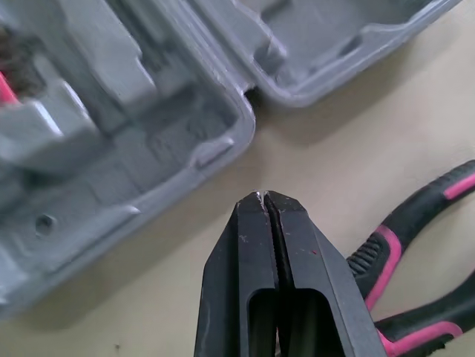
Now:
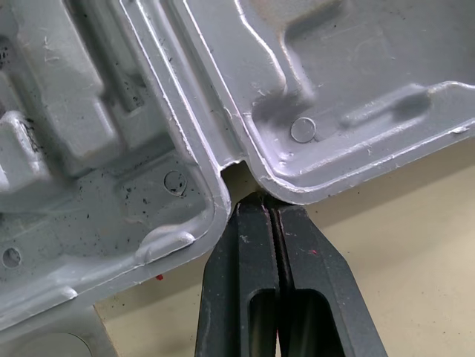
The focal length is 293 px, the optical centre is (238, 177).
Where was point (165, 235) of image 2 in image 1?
moved
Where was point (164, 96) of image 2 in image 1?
moved
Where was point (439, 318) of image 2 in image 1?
out of view
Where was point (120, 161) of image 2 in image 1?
moved
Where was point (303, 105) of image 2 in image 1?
moved
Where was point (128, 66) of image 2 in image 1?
moved
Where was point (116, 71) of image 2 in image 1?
moved
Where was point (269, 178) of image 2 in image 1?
moved
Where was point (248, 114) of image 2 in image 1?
moved
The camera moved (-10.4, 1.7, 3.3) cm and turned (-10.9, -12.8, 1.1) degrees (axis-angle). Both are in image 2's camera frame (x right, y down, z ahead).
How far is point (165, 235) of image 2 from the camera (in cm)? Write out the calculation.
Same point in image 1: it moved, so can't triangulate
Estimated depth ~ 8.1 cm
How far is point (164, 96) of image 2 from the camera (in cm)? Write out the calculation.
Same point in image 1: it moved, so can't triangulate
Estimated depth ~ 8.0 cm
